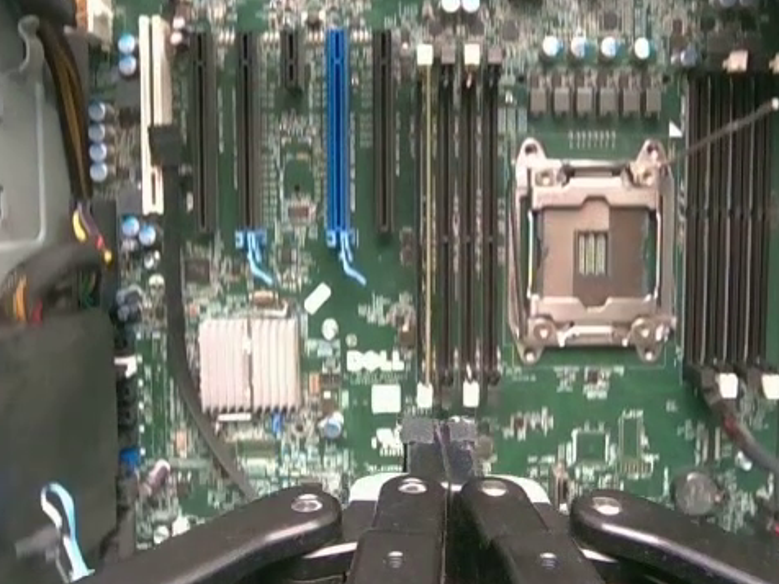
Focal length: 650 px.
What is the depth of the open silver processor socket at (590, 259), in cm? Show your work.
Real span ≈ 8.4 cm
Endpoints: (589, 160), (592, 345)
Span in the image = sqrt((592 - 589)^2 + (345 - 160)^2) = 185 px
Depth = focal length * real span / span in the image = 650 * 8.4 / 185 = 29.5 cm
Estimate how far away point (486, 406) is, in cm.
30.1
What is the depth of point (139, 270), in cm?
29.9
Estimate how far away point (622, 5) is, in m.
0.29
